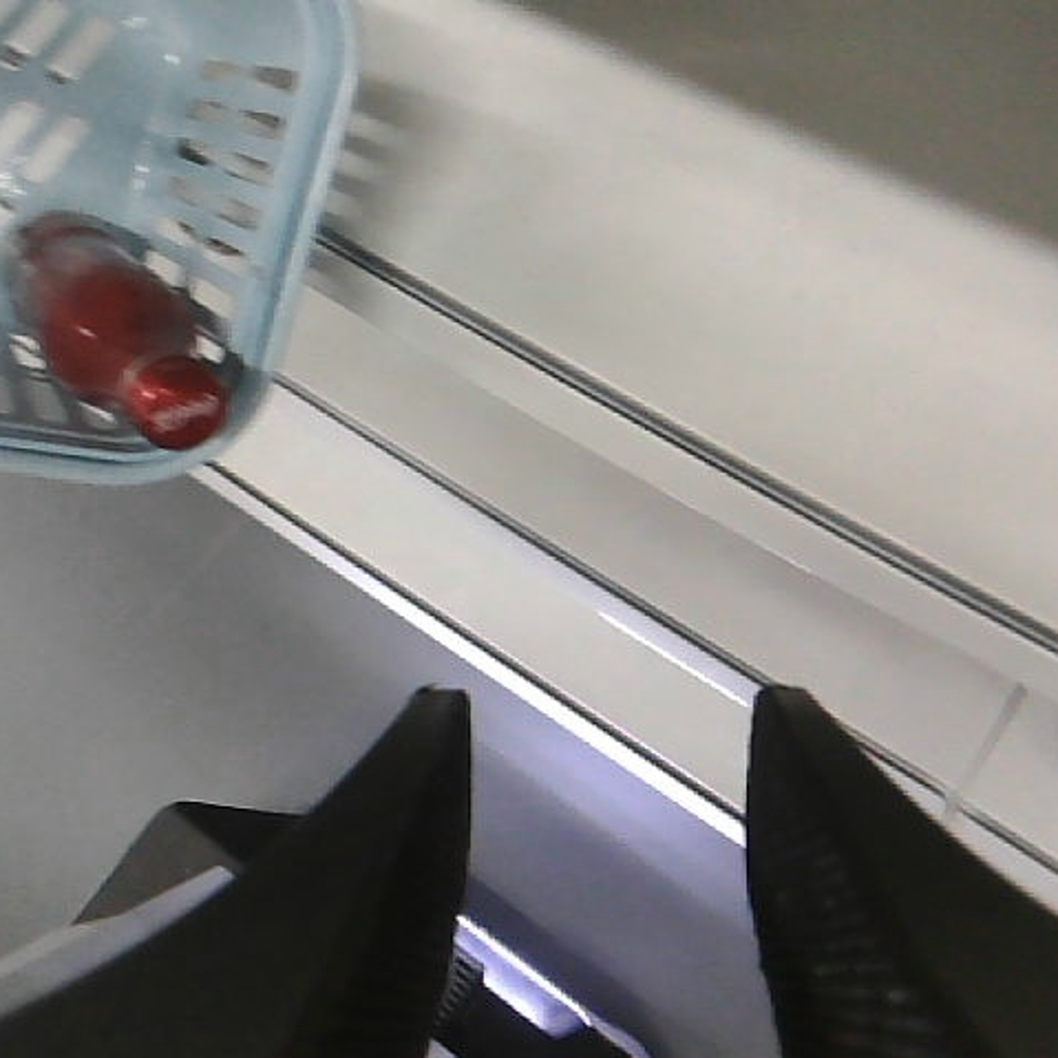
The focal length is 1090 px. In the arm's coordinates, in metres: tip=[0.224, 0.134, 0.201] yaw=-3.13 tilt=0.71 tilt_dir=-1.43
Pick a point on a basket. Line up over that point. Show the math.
Basket: at (237, 133)
Spot straight below the gripper: (702, 861)
Error right in the picture ≈ -0.163 m
Error up in the picture ≈ 0.250 m
Picture right, in the arm's axes = (cos(yaw), sin(yaw)) = (cos(-3.13), sin(-3.13)) = (-1.000, -0.012)
Picture up, in the arm's axes = (-sin(yaw), cos(yaw)) = (0.012, -1.000)
Move = error right × picture right + error up × picture up = -0.163 × (-1.000, -0.012) + 0.250 × (0.012, -1.000) = (0.166, -0.248) m
Target = tip + move = (0.224, 0.134) + (0.166, -0.248) = (0.390, -0.114) m
Length of the move = √(0.166² + (-0.248)²) = 0.298 m
Lined up before moving (within 0.02 m)? 0.298 ≥ 0.02, so no
